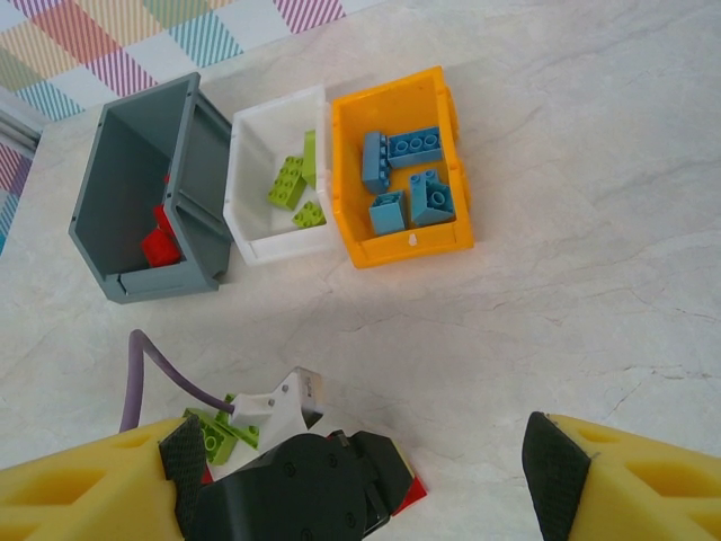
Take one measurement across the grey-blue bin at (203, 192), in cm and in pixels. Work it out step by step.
Physical size ~ 25.9 cm
Opposite edges: (148, 89), (152, 298)
Apparent size = sqrt((152 - 148)**2 + (298 - 89)**2) = 209 px
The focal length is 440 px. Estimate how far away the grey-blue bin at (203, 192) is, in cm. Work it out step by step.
Distance = focal length * physical size / apparent size = 440 * 25.9 / 209 = 54.5 cm
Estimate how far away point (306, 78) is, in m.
0.618
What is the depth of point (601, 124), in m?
0.435
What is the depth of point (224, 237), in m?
0.535
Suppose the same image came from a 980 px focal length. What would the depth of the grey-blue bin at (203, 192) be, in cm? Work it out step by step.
Distance = focal length * physical size / apparent size = 980 * 25.9 / 209 = 121.4 cm
